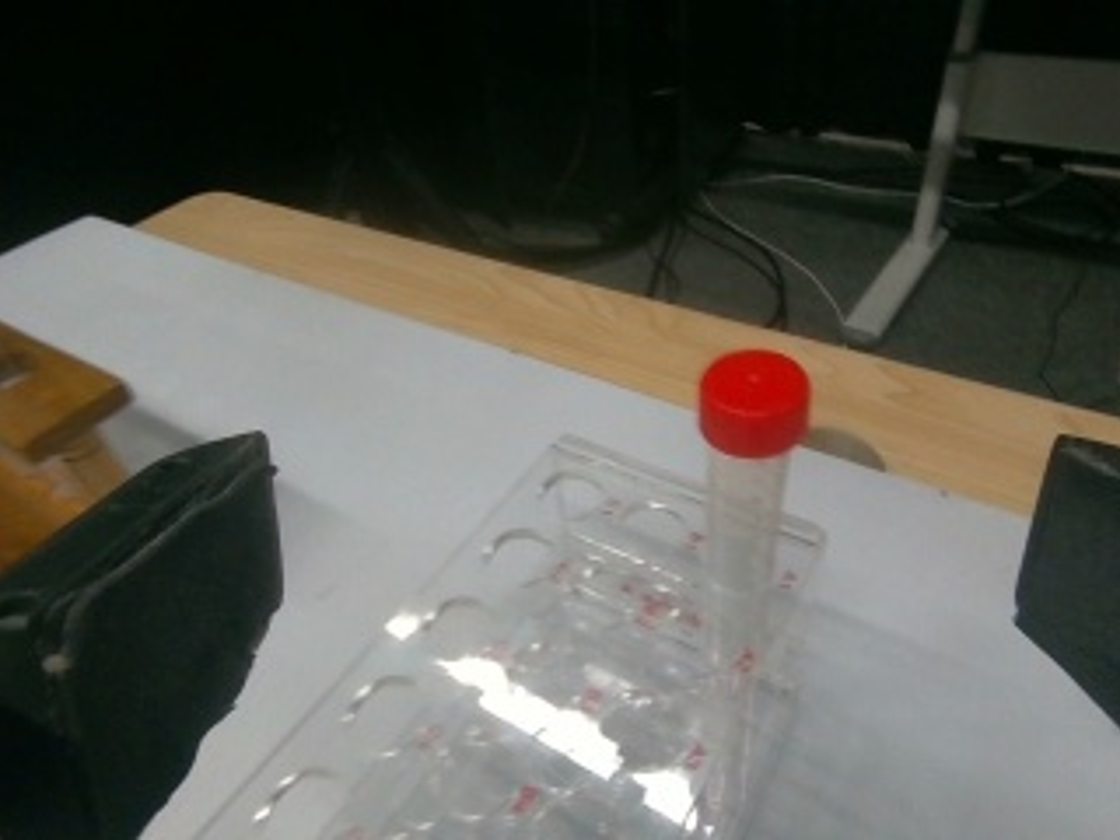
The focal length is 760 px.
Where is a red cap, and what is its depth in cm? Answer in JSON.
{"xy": [754, 386], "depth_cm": 14.3}
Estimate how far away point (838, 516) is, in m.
0.280
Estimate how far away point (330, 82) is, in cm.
150.9
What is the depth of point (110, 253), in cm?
51.2
